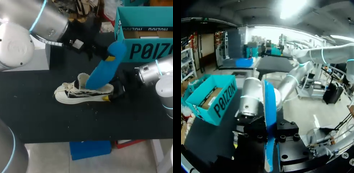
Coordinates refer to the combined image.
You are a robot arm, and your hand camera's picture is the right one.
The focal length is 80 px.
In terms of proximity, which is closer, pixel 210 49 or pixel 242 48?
pixel 242 48

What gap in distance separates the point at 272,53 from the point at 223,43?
262.7cm

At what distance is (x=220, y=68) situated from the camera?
130.9 centimetres

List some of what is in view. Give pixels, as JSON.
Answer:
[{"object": "insole", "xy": [269, 119]}, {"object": "shoebox", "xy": [215, 99]}]

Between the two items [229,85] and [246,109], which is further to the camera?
[229,85]

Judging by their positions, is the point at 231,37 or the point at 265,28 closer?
the point at 231,37

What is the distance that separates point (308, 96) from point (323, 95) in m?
0.520

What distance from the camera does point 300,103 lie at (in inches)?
64.14

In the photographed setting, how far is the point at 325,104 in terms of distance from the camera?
5.269ft

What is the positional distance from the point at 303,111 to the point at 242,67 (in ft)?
4.978

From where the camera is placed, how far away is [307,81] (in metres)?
2.048

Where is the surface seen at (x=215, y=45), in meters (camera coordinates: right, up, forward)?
(-2.906, 2.296, 3.026)

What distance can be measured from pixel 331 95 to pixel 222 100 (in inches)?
87.48

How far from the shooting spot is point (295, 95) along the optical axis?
185.9cm

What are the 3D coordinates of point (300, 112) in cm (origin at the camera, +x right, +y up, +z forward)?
(68.8, -53.3, 141.0)

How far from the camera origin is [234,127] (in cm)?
38.7

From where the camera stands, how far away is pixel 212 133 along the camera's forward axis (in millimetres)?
308

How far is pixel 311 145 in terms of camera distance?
0.649 metres
